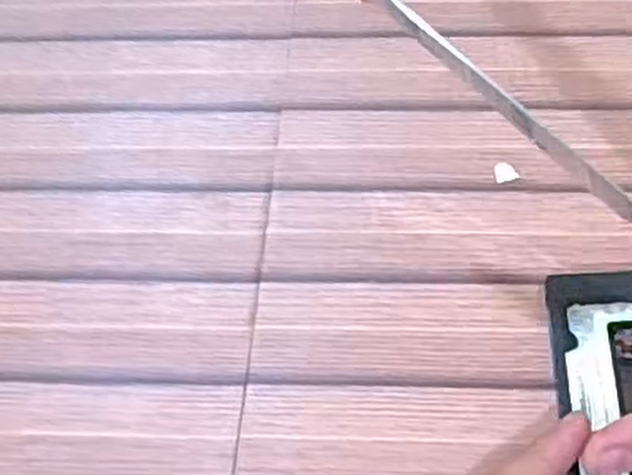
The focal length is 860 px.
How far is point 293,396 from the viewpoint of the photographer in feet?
1.096

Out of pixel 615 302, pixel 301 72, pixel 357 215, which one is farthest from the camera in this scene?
pixel 301 72

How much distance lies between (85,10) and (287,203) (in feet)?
0.531

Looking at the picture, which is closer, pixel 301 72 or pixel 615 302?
pixel 615 302

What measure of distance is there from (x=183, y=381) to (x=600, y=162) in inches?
7.65

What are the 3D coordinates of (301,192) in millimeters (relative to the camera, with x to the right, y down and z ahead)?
(-6, -20, 375)

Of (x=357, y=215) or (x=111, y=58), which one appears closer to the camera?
(x=357, y=215)

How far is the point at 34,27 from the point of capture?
0.442 m

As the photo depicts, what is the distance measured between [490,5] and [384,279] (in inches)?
6.02

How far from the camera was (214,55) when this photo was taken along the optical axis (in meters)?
0.417

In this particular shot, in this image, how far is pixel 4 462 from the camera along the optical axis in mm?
342

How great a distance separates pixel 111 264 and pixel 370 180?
0.379ft

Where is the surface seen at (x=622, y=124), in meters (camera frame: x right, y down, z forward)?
(0.136, -0.050, 0.366)

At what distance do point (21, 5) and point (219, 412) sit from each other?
245mm

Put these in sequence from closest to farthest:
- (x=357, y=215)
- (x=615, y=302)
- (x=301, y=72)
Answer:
1. (x=615, y=302)
2. (x=357, y=215)
3. (x=301, y=72)

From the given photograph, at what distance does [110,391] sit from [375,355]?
0.340ft

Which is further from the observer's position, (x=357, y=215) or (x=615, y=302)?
(x=357, y=215)

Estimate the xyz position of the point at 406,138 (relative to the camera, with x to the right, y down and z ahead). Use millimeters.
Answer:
(40, -44, 377)

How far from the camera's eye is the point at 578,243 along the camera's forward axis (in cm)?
34.5

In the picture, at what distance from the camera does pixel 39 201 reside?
1.303 feet

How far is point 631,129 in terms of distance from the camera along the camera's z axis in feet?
1.197

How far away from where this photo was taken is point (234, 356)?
1.140 ft

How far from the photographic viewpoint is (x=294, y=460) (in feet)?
1.055
